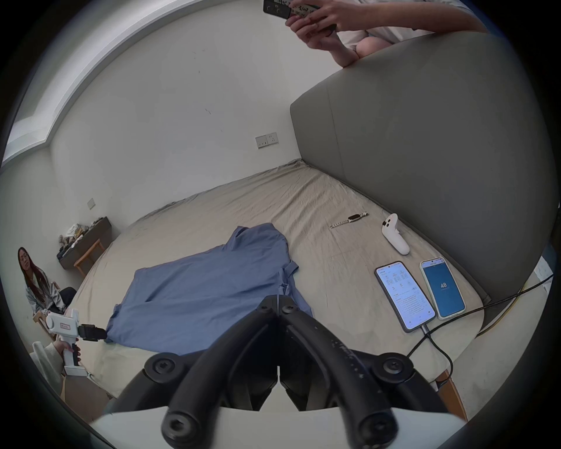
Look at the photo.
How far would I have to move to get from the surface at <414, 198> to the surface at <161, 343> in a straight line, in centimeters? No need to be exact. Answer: 74 cm.
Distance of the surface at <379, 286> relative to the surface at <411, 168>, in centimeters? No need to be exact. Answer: 29 cm.
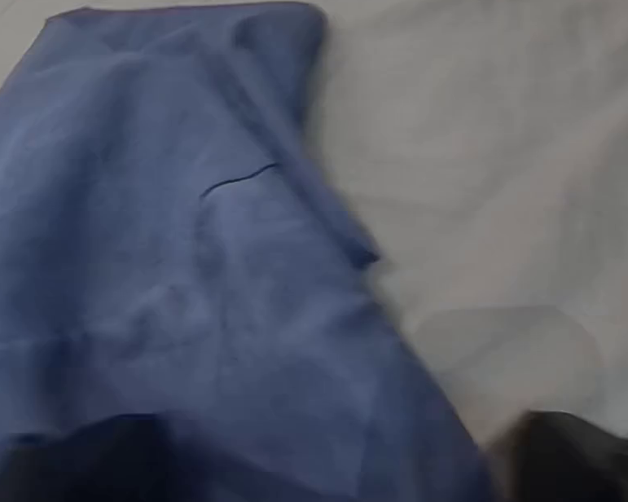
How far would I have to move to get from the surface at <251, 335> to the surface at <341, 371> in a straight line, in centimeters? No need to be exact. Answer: 2 cm.
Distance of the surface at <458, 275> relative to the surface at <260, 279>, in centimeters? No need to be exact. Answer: 5 cm.
